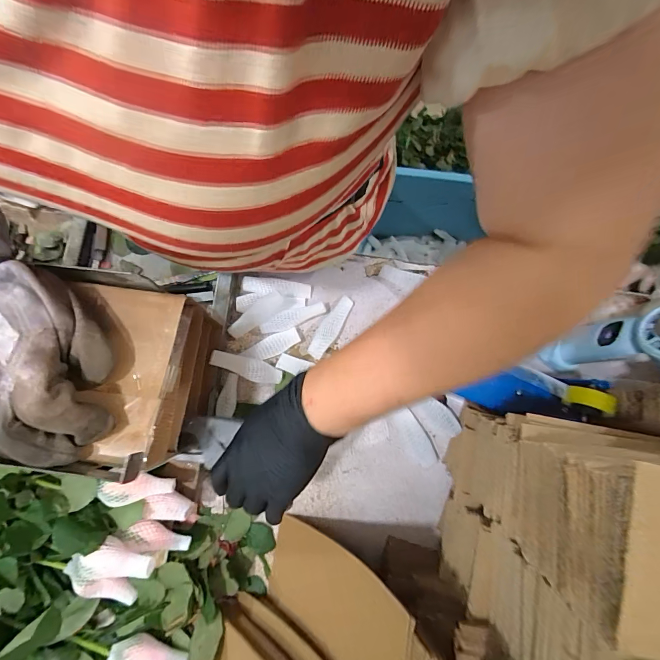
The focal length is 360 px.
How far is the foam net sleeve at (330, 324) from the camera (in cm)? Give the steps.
Opposite edges: (352, 300), (310, 356)
Real span ~ 9.2 cm
Apparent span = sqrt((352 - 310)**2 + (356 - 300)**2) = 70 px
Depth = focal length * real span / apparent span = 360 * 9.2 / 70 = 47.3 cm
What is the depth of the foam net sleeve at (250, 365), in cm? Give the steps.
Opposite edges: (210, 356), (281, 379)
Real span ~ 9.2 cm
Apparent span = sqrt((281 - 210)**2 + (379 - 356)**2) = 75 px
Depth = focal length * real span / apparent span = 360 * 9.2 / 75 = 44.2 cm
